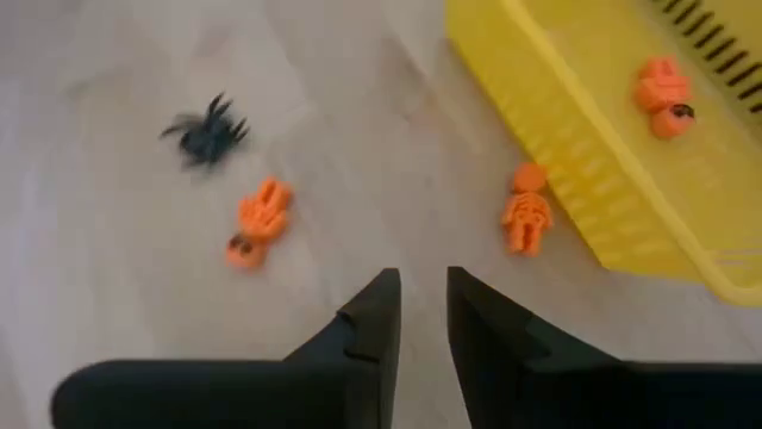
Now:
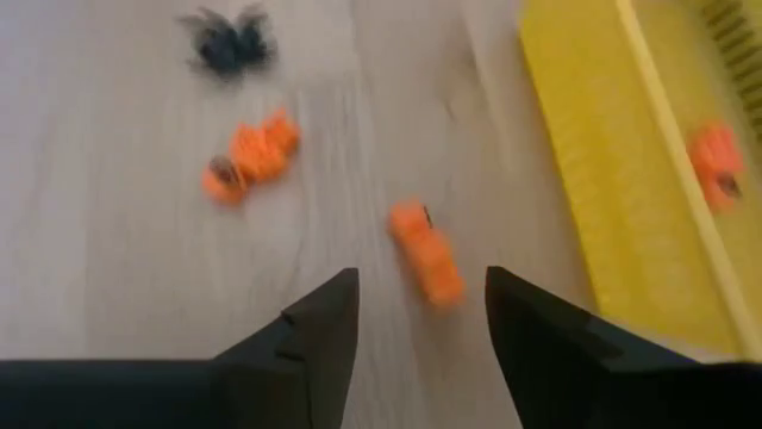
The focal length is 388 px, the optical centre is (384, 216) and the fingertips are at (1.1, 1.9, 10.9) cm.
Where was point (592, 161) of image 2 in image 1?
[541, 130]
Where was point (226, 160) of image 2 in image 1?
[240, 234]
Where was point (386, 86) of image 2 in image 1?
[344, 117]
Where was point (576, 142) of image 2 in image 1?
[523, 116]
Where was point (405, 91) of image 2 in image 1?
[362, 115]
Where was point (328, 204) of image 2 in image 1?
[333, 237]
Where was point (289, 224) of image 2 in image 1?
[308, 266]
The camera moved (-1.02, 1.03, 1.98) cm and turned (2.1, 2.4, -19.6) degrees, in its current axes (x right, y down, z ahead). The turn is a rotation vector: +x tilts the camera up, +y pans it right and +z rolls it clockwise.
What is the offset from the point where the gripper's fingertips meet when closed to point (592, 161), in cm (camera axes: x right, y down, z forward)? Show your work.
Match in image 1: (541, 130)
Lens distortion: small
Without the rotation = (541, 130) rotated by (-2.1, -2.4, 19.6) degrees = (539, 199)
Parallax in x = 539 - 592 = -53 px
Pixels from centre = 539 - 384 = 155 px
Depth = (focal length · move right - pixels from centre · move ahead) / parallax = (388 · (-1.02) - 155 · 1.98) / (-53) = (-395.76 - 306.9) / (-53) = -702.66 / (-53) = 13.3 cm
Right of the camera = (x - centre x) · depth / focal length = (592 - 384) · 13.3 / 388 = 7.1 cm
Down from the camera = (y - centre y) · depth / focal length = (161 - 216) · 13.3 / 388 = -1.9 cm
Offset = (right, down, depth) - fingertips = (7.1, -1.9, 13.3) - (1.1, 1.9, 10.9) = (6.0, -3.8, 2.4) cm
Would closing now pinch that exact spot? no
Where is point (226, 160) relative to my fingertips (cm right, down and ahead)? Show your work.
Match in image 1: (240, 234)
Lens distortion: small
Without the rotation = (240, 234) rotated by (-2.1, -2.4, 19.6) degrees = (221, 195)
Parallax in y = 195 - 160 = 35 px
Pixels from centre = 195 - 216 = -21 px
Depth = (focal length · move down - pixels from centre · move ahead) / parallax = (388 · 1.03 - (-21) · 1.98) / 35 = (399.64 - (-41.58)) / 35 = 441.22 / 35 = 12.6 cm
Right of the camera = (x - centre x) · depth / focal length = (226 - 384) · 12.6 / 388 = -5.1 cm
Down from the camera = (y - centre y) · depth / focal length = (160 - 216) · 12.6 / 388 = -1.8 cm
Offset = (right, down, depth) - fingertips = (-5.1, -1.8, 12.6) - (1.1, 1.9, 10.9) = (-6.2, -3.7, 1.7) cm
Would closing now pinch that exact spot? no
